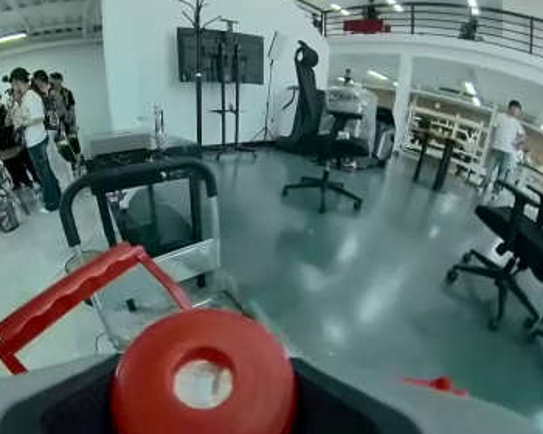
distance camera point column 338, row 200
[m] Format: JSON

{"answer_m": 2.117}

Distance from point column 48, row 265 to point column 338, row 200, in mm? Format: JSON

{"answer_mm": 2430}

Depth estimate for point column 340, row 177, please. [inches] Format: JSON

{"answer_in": 112.2}

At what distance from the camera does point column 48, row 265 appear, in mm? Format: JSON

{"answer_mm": 1196}

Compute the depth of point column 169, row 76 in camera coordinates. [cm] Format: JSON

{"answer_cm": 255.2}

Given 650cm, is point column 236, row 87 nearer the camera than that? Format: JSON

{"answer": true}

